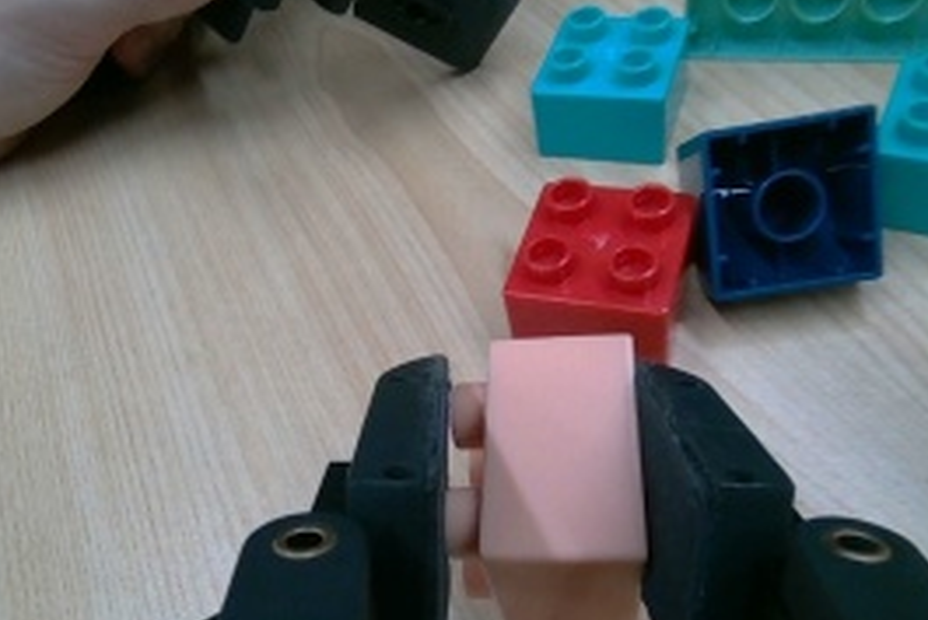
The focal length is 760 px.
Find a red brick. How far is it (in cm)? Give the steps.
Position in the image: (607, 264)
Edges: (519, 246), (681, 276)
Size in the image = √((681 − 519)² + (276 − 246)²) = 165 px
Physical size ≈ 3.1 cm
Depth = focal length × physical size / size in the image = 760 × 3.1 / 165 = 14.3 cm
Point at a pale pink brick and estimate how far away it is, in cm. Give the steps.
Position in the image: (565, 471)
Edges: (481, 486), (642, 486)
Size in the image = 642 − 481 = 161 px
Physical size ≈ 2.0 cm
Depth = focal length × physical size / size in the image = 760 × 2.0 / 161 = 9.4 cm
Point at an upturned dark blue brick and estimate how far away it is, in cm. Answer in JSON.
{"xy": [789, 208], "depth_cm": 14.8}
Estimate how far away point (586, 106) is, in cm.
17.7
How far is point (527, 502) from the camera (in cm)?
9.4
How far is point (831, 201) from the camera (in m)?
0.147
